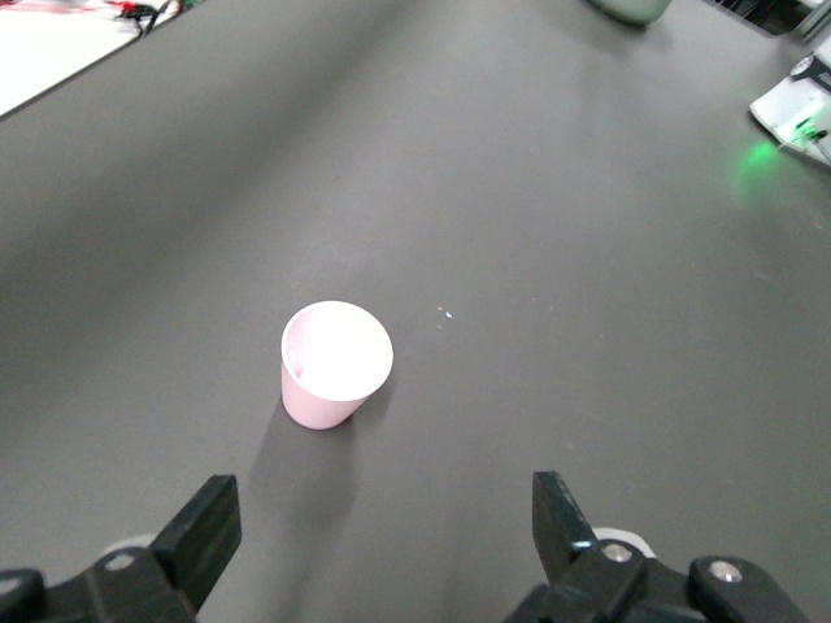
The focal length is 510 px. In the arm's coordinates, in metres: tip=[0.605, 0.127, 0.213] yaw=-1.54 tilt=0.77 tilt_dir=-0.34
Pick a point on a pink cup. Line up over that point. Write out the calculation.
Pink cup: at (335, 347)
Spot straight below the gripper: (304, 590)
Error right in the picture ≈ 0.000 m
Error up in the picture ≈ 0.162 m
Picture right, in the arm's axes = (cos(yaw), sin(yaw)) = (cos(-1.54), sin(-1.54)) = (0.031, -1.000)
Picture up, in the arm's axes = (-sin(yaw), cos(yaw)) = (1.000, 0.031)
Move = error right × picture right + error up × picture up = 0.000 × (0.031, -1.000) + 0.162 × (1.000, 0.031) = (0.162, 0.005) m
Target = tip + move = (0.605, 0.127) + (0.162, 0.005) = (0.767, 0.132) m
Distance to move = √(0.162² + 0.005²) = 0.162 m
Lined up before the move (within 0.02 m)? 0.162 ≥ 0.02, so no
